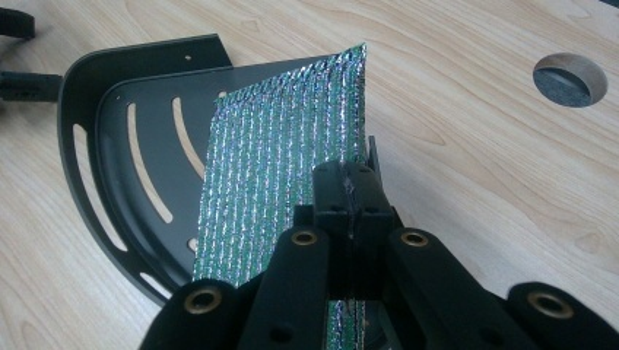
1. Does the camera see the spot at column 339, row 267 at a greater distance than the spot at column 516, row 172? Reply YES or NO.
NO
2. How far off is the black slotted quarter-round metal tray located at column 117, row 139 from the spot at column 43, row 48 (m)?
Roughly 0.150m
